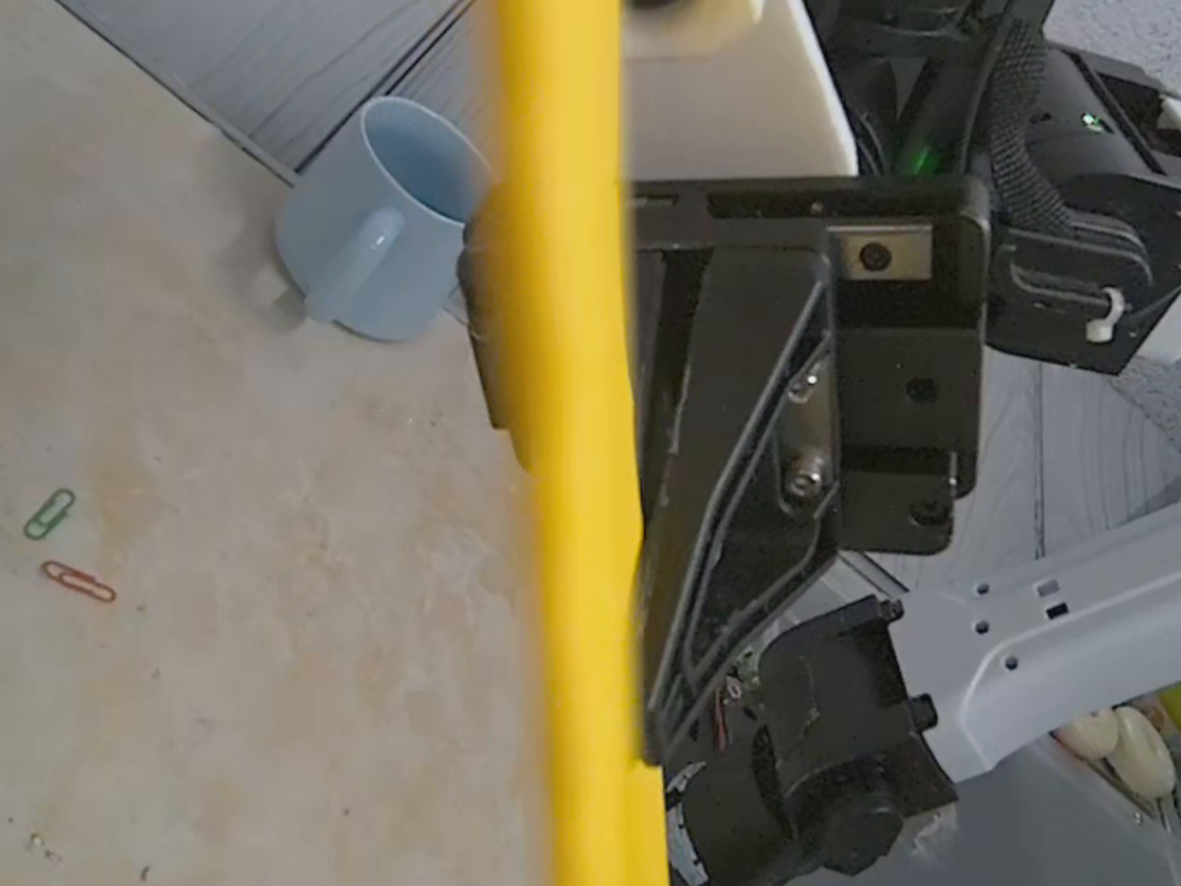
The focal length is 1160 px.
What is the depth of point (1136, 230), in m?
0.29
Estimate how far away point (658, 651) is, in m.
0.17
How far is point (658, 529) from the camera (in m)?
0.17
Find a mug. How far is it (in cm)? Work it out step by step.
Position in the image: (368, 230)
Edges: (339, 324), (417, 104)
Apparent size = √((417 - 339)² + (324 - 104)²) = 233 px
Real size ≈ 11.8 cm
Distance from the camera = focal length × real size / apparent size = 1160 × 11.8 / 233 = 58.7 cm
